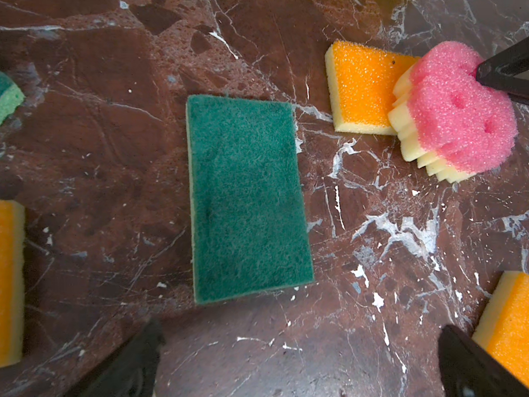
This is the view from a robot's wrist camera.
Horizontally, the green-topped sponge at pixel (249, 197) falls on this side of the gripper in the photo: left
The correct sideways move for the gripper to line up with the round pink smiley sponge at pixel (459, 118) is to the right.
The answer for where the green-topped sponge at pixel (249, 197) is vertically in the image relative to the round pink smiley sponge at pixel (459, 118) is down.
